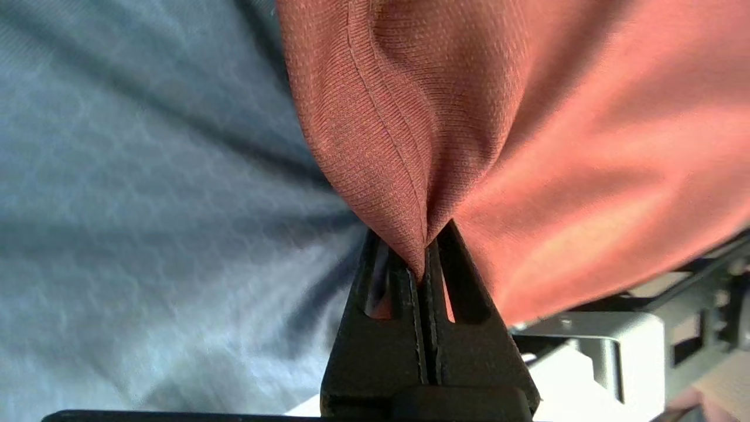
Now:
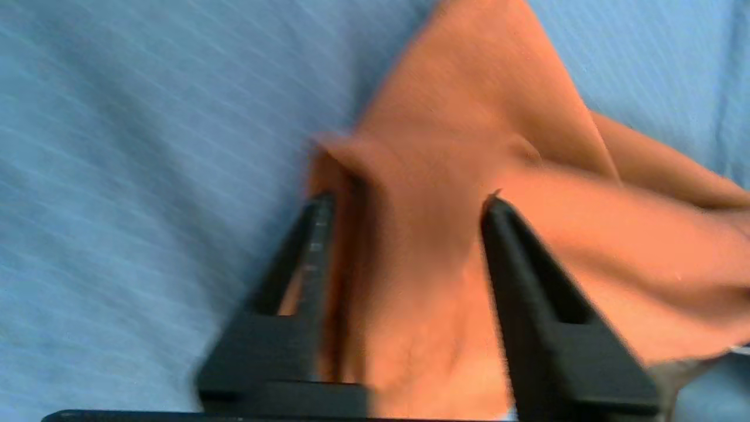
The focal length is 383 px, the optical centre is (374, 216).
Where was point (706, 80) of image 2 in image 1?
out of view
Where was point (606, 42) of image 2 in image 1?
out of view
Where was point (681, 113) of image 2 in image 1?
out of view
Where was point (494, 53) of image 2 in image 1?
out of view
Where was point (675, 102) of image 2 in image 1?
out of view
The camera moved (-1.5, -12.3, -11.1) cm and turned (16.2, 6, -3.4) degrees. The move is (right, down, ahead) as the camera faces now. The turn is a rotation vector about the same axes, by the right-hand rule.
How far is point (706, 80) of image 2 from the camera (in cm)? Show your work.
Match in image 1: out of view, so can't triangulate
Estimated depth ~ 25.6 cm
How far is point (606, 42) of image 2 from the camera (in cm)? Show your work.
Match in image 1: out of view, so can't triangulate
Estimated depth ~ 19.9 cm
